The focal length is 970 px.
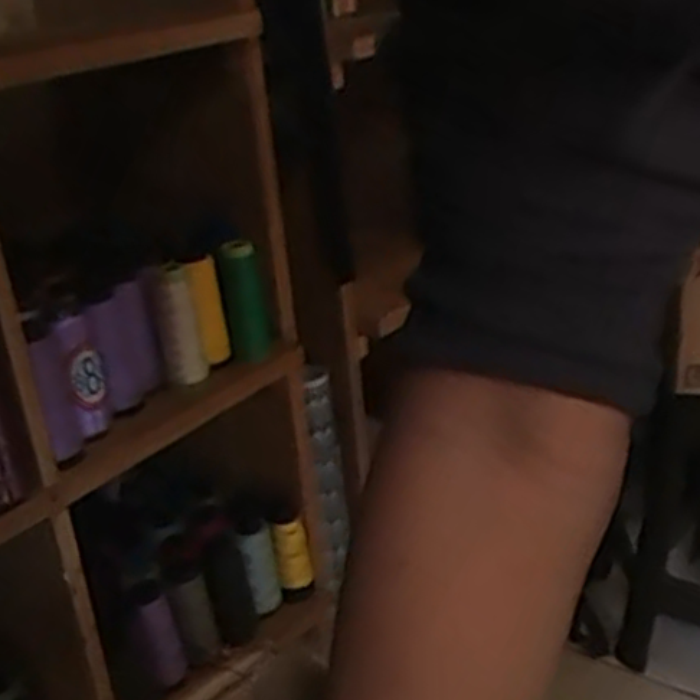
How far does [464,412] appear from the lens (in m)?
0.29

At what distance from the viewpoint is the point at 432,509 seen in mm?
287

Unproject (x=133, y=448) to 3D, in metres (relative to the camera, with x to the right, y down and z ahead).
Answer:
(-0.188, 0.085, 0.833)

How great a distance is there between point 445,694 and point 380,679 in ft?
0.06

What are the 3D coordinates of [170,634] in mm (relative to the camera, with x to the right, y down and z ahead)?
(-181, 288, 965)

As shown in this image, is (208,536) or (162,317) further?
(208,536)

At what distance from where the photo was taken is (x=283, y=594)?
3.556ft

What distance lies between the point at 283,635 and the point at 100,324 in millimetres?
440

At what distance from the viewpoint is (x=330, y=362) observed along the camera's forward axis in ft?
3.64

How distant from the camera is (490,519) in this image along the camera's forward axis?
28.8cm

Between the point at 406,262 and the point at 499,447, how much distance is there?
2.807ft

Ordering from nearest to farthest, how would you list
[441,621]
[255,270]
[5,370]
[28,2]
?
[441,621]
[5,370]
[255,270]
[28,2]

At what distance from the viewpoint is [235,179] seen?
3.294 ft

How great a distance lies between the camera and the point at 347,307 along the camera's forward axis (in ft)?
3.57

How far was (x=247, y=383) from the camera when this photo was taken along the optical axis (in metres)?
0.96

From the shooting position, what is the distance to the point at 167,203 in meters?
0.98

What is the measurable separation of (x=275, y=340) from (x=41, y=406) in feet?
0.99

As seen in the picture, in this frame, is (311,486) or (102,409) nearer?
(102,409)

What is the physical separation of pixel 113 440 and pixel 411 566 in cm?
58.1

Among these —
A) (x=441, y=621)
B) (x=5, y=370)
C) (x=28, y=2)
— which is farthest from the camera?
(x=28, y=2)

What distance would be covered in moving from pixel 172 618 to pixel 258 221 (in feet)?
1.34

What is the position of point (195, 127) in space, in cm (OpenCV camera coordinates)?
(-15.6, -22.4, 98.6)
